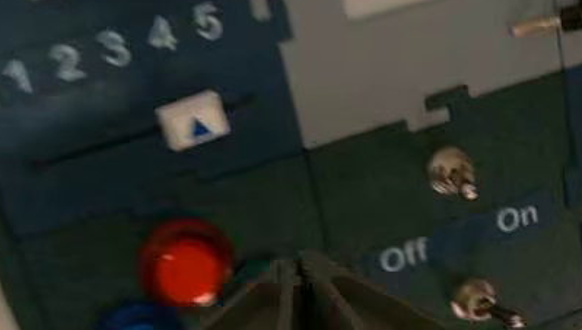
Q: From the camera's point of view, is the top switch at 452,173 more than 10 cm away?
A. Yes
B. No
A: A.
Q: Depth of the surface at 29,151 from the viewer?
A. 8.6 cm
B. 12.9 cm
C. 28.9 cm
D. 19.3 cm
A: D.
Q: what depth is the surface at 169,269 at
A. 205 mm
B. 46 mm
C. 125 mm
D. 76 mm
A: A.
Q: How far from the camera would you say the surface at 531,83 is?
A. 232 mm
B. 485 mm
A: A.
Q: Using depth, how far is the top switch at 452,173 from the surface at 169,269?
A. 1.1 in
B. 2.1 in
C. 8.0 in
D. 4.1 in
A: D.
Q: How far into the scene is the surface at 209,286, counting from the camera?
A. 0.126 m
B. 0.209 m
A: B.
